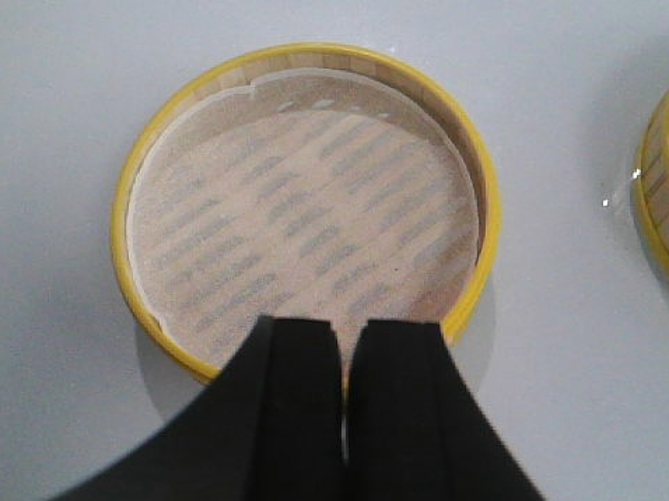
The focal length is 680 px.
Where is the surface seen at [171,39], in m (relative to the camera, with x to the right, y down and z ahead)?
(-0.124, -0.161, 0.520)

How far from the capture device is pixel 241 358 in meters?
0.100

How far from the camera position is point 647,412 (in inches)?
15.70

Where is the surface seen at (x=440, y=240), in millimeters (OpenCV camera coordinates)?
(63, -6, 411)

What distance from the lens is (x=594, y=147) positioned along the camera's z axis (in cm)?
46.2

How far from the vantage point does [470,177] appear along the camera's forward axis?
0.405 metres

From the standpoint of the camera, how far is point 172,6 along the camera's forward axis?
0.532 m

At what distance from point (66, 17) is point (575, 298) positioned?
0.429 m

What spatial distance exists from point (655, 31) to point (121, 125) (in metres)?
0.394

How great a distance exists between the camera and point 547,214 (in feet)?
1.465

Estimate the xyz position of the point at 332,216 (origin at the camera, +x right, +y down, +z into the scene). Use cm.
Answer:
(-0.1, -2.1, 42.6)

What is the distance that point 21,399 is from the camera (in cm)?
42.6

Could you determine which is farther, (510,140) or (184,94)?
(510,140)

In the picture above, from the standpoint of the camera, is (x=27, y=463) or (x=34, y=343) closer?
(x=27, y=463)

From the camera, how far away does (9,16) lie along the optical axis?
0.537 m

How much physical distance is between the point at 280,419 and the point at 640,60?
482mm

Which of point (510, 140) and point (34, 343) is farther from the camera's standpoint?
point (510, 140)

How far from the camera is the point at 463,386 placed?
9.7 centimetres

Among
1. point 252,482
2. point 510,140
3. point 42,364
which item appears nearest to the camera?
point 252,482

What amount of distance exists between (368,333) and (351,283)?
0.976 feet

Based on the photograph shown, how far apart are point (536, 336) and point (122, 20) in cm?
38.4

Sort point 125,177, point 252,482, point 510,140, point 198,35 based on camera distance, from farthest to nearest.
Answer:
point 198,35 > point 510,140 > point 125,177 > point 252,482

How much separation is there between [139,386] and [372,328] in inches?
13.48
